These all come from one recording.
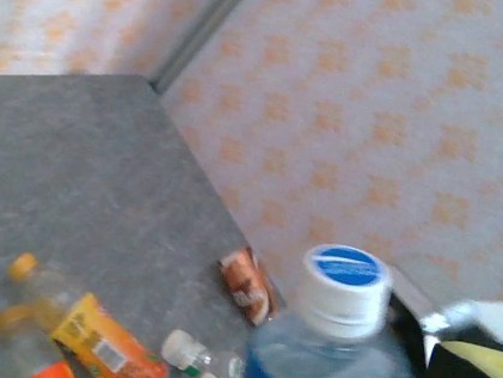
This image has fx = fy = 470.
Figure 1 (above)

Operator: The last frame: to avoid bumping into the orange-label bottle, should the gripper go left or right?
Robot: Right.
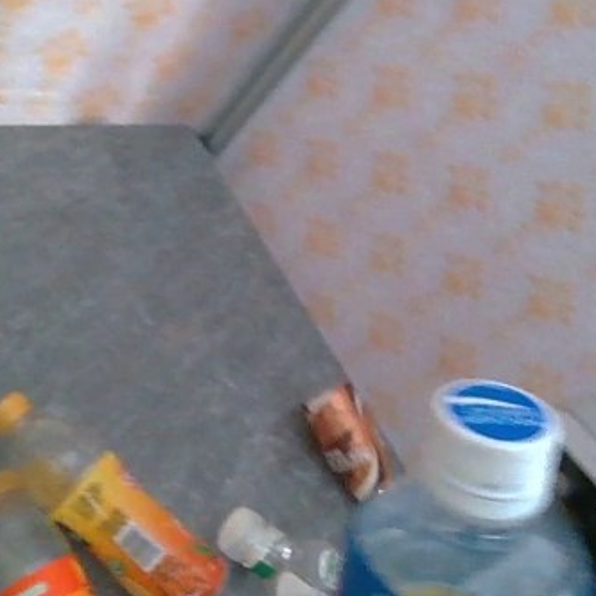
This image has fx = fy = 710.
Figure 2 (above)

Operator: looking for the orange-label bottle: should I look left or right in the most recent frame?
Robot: Left.
